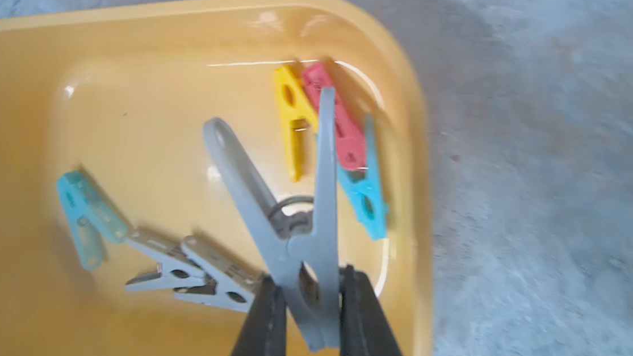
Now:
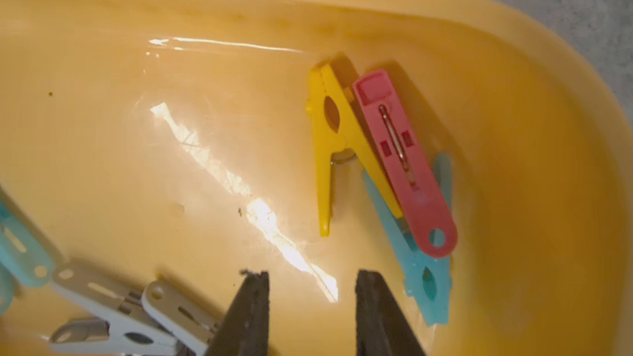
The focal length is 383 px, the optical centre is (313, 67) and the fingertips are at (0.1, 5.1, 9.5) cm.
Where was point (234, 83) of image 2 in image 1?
[231, 88]
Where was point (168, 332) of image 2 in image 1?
[199, 267]
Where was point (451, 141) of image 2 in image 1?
[374, 105]
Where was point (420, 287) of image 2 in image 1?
[363, 210]
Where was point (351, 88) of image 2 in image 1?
[301, 77]
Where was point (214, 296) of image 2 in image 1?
[229, 242]
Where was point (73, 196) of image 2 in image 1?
[139, 181]
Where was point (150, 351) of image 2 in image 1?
[188, 283]
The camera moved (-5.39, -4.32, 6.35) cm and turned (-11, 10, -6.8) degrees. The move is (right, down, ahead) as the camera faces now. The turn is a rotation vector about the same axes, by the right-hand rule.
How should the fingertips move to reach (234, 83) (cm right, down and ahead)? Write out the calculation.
Match in image 1: (231, 88)
Lens distortion: small
Without the rotation = (231, 88) rotated by (11, -10, 6.8) degrees = (159, -2)
Disparity in y = -2 - 83 = -85 px
Pixels from centre = -2 - 67 = -69 px
Depth = (focal length · move down - pixels from centre · move ahead) / disparity = (383 · (-4.32) - (-69) · 6.35) / (-85) = (-1654.56 - (-438.15)) / (-85) = -1216.41 / (-85) = 14.3 cm
Right of the camera = (x - centre x) · depth / focal length = (234 - 313) · 14.3 / 383 = -2.9 cm
Down from the camera = (y - centre y) · depth / focal length = (83 - 67) · 14.3 / 383 = 0.6 cm
From the fingertips = (right, down, depth) - fingertips = (-2.9, 0.6, 14.3) - (0.1, 5.1, 9.5) = (-3.0, -4.5, 4.8) cm
Between the fingers? no
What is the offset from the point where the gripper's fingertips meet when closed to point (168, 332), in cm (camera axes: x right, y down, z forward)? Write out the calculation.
Match in image 1: (199, 267)
Lens distortion: small
Without the rotation = (199, 267) rotated by (11, -10, 6.8) degrees = (114, 173)
Disparity in y = 173 - 332 = -159 px
Pixels from centre = 173 - 67 = 106 px
Depth = (focal length · move down - pixels from centre · move ahead) / disparity = (383 · (-4.32) - 106 · 6.35) / (-159) = (-1654.56 - 673.1) / (-159) = -2327.66 / (-159) = 14.6 cm
Right of the camera ≈ -5.5 cm
Down from the camera ≈ 9.4 cm
From the fingertips = (right, down, depth) - fingertips = (-5.5, 9.4, 14.6) - (0.1, 5.1, 9.5) = (-5.6, 4.3, 5.1) cm
Between the fingers? no
